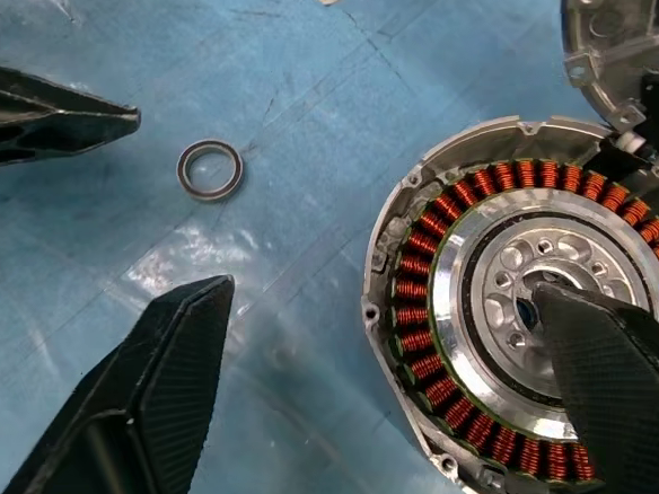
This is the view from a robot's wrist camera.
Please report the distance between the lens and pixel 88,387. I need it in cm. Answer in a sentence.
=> Pixel 88,387 is at a depth of 6 cm.
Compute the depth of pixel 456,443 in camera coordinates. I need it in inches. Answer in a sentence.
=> The z-distance from the camera to pixel 456,443 is 4 in.
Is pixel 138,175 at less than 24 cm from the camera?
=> yes
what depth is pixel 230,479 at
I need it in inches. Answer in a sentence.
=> The range from the camera to pixel 230,479 is 5 in.
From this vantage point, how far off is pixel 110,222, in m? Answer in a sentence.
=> Pixel 110,222 has a depth from the camera of 0.14 m.
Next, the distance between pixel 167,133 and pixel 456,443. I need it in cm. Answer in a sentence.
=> A string stretched from pixel 167,133 to pixel 456,443 would measure 13 cm.
